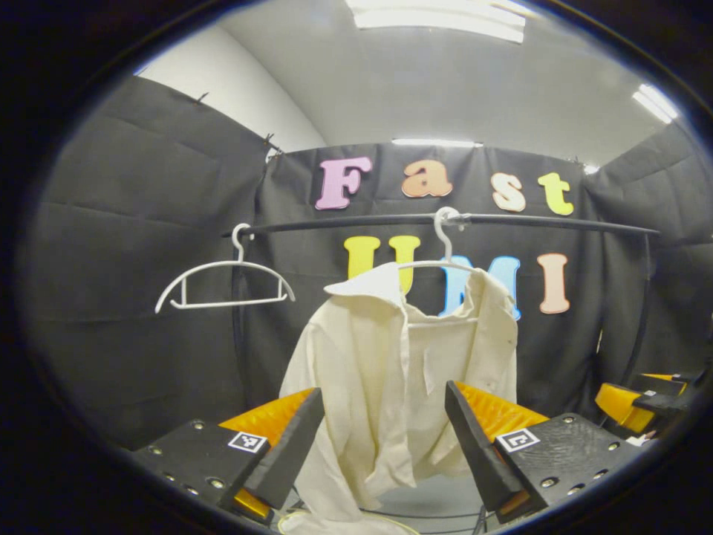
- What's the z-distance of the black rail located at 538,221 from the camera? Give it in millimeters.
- Approximately 311 millimeters.
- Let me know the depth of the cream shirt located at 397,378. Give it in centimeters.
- Roughly 25.4 centimeters from the viewpoint.
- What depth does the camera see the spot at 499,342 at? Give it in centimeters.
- The camera is 33.8 centimeters from the spot at 499,342.
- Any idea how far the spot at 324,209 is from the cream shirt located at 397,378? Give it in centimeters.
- Roughly 103.4 centimeters in a straight line.
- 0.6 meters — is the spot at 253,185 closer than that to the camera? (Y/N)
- N
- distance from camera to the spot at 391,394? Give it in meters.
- 0.265 meters or so.
